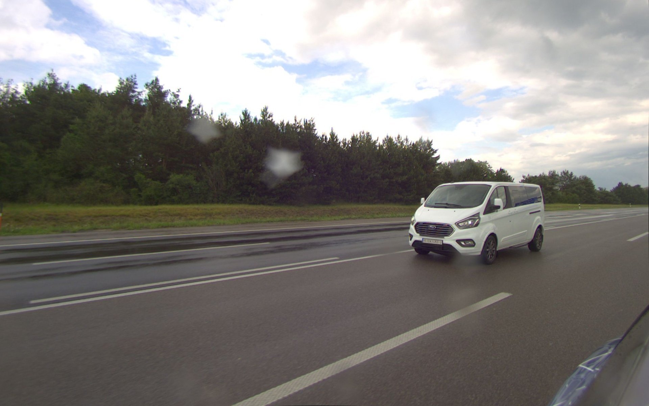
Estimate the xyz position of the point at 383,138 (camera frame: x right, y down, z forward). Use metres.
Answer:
(7.87, -7.33, 41.95)

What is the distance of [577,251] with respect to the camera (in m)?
9.72

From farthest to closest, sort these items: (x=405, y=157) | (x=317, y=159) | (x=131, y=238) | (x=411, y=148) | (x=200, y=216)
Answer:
(x=411, y=148), (x=405, y=157), (x=317, y=159), (x=200, y=216), (x=131, y=238)

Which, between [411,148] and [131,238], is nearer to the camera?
[131,238]

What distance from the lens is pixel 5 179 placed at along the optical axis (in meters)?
22.8

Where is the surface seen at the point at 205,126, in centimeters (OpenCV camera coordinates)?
(-1022, -622, 2989)

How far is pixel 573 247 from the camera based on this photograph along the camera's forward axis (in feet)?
34.9

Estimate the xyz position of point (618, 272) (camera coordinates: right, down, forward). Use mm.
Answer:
(6142, 1459, 6917)

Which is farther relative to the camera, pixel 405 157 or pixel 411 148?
pixel 411 148

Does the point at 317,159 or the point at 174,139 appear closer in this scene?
the point at 174,139

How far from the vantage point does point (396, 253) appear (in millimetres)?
9026

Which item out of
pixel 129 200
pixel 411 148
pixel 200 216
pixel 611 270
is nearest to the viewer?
pixel 611 270

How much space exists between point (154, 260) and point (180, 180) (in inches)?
740

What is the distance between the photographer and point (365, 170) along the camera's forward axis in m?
37.2

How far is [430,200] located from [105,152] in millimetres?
25871

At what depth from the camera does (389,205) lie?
35753mm

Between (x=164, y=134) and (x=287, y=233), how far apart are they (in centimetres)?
1837

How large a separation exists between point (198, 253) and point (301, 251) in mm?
2695

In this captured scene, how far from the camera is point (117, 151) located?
1010 inches

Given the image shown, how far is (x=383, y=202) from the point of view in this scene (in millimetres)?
38940

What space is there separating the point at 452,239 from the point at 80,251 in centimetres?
943

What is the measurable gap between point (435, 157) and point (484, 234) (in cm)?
3961

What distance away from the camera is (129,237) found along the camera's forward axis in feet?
39.0
